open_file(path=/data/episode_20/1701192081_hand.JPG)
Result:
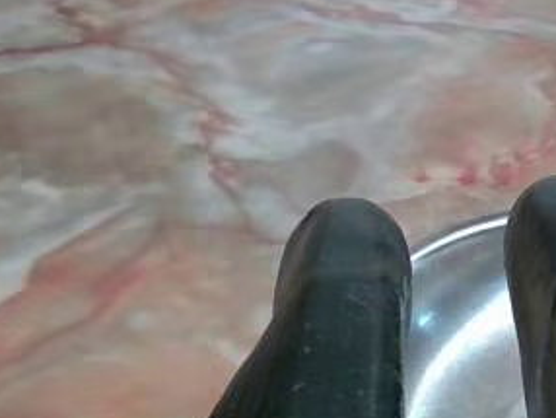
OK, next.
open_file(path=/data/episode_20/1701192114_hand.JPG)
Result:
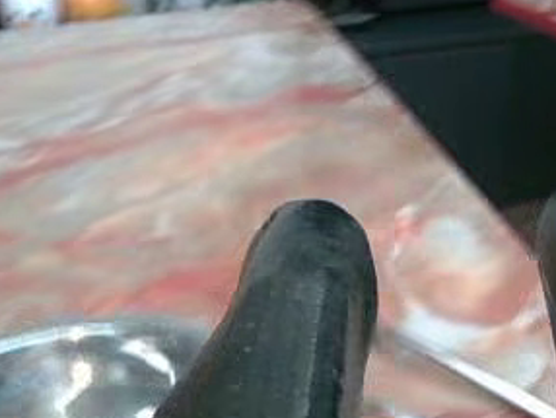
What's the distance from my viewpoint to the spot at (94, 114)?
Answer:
63.6cm
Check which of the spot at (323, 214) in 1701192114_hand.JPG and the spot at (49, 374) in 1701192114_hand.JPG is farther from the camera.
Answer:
the spot at (49, 374) in 1701192114_hand.JPG
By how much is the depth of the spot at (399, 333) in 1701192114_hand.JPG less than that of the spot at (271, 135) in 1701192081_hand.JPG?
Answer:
12.3cm
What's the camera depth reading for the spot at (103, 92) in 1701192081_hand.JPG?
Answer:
53.0cm
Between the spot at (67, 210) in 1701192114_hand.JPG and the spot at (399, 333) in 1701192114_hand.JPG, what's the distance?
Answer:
23.6cm
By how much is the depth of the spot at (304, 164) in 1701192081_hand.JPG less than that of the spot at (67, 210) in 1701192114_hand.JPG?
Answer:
6.5cm
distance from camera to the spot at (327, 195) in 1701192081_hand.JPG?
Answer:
38.7cm
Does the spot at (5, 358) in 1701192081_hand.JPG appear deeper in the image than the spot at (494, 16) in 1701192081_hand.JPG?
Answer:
no
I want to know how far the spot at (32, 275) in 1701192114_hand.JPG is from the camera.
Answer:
42.0cm
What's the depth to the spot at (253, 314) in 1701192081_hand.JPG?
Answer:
31.1cm
